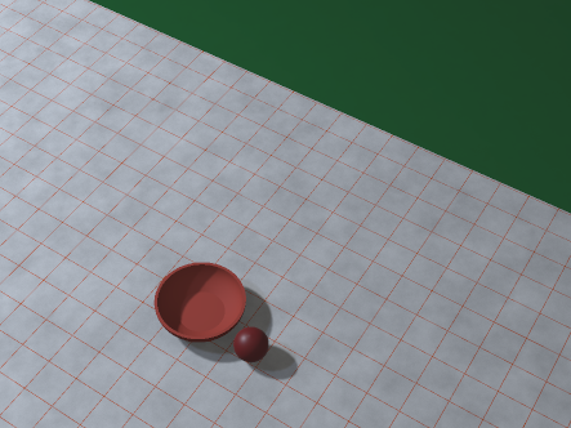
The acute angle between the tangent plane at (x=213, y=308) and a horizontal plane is 0 deg.
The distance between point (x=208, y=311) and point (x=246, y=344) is 11 cm.
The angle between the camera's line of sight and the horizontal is 51 deg.
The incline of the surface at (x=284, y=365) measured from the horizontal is 0 deg.
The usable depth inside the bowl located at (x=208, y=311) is 3 cm.
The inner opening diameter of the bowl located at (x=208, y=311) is 12 cm.
